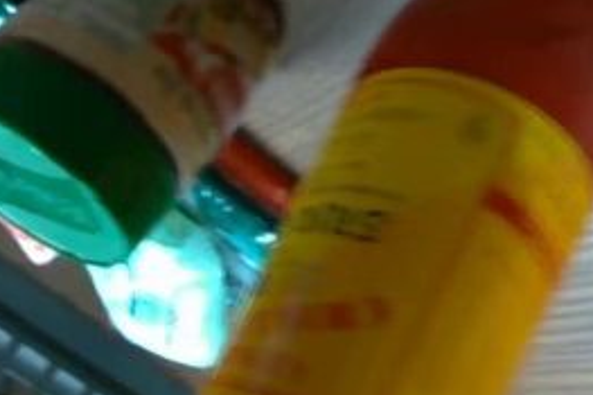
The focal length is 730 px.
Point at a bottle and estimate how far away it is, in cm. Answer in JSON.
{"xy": [434, 226], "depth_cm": 12.9}
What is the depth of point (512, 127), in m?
0.137
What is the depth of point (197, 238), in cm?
32.2
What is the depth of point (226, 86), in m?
0.203
